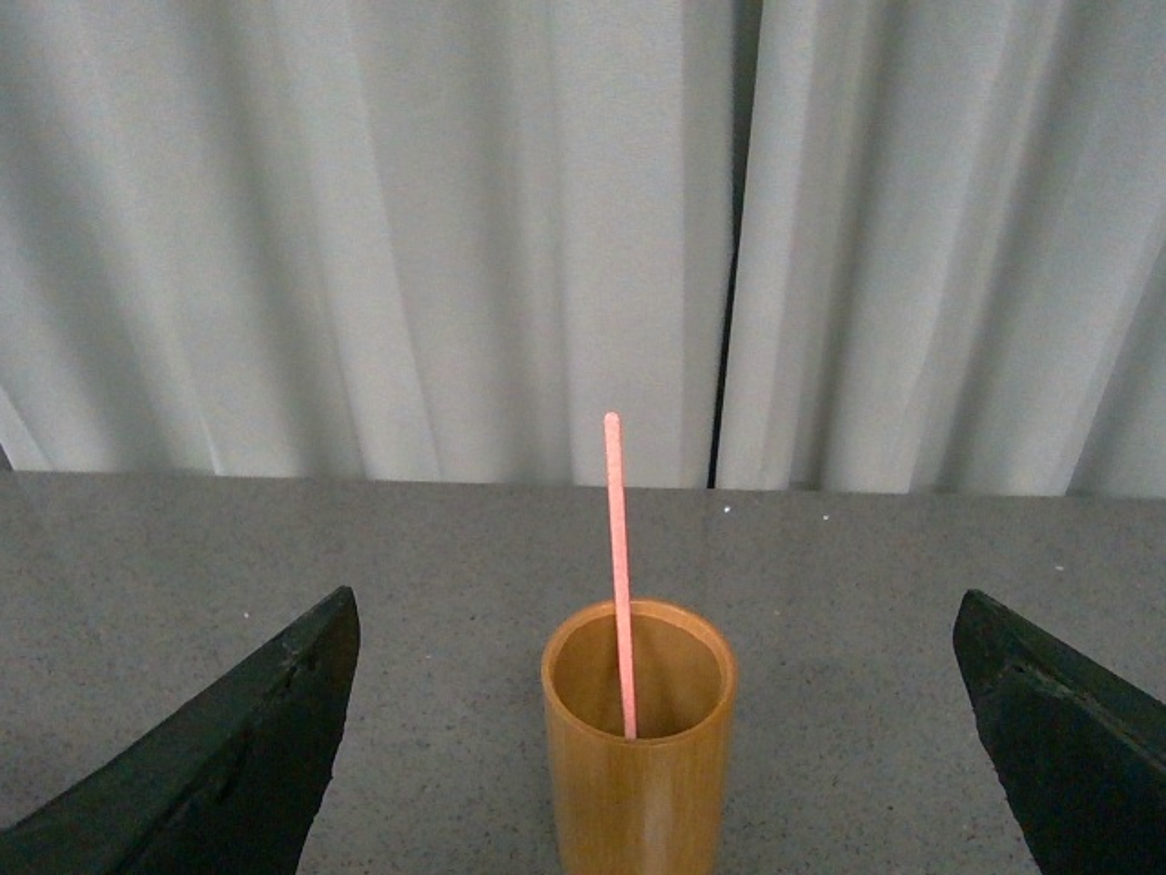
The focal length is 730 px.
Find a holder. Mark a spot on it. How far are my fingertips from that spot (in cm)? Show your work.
Where the fingertips would meet: at (641, 609), depth ≈ 10.0 cm
Holder: at (640, 766), depth ≈ 27.0 cm
Ahead = object depth - fingertip depth = 27.0 - 10.0 = 17.0 cm
Right of the fingertips ≈ 1.3 cm
Down from the fingertips ≈ 9.7 cm
Total distance = √(ahead² + right² + down²) = √(17.0² + 1.3² + 9.7²) = 19.6 cm
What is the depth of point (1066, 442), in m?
0.60
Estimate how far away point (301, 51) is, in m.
0.49
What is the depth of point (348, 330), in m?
0.61
